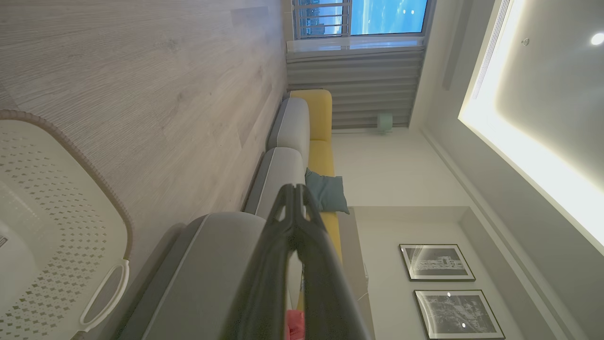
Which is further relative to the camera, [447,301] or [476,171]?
[476,171]

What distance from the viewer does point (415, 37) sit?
11.889ft

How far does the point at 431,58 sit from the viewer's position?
349.4cm

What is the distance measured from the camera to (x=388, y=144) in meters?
3.77

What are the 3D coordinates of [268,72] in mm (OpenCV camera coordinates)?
(-318, -893, 2308)

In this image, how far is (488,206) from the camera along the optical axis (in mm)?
2583

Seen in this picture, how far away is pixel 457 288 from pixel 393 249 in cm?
65.0

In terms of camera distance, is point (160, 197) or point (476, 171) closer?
point (160, 197)

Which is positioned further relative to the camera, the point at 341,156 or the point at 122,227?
the point at 341,156

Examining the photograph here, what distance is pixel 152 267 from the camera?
666 millimetres

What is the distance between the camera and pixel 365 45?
3571 millimetres

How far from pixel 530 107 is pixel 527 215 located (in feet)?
3.76

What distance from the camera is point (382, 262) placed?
7.793ft

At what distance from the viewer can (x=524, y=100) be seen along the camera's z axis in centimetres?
244.3

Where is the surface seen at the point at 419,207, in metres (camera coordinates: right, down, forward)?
(1.349, 0.505, 2.630)

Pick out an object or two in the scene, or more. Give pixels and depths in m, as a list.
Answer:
- seat (202, 264): 0.607 m
- basket (57, 188): 0.349 m

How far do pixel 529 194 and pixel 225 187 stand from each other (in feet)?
9.25

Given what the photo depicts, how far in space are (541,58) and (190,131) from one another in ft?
11.07
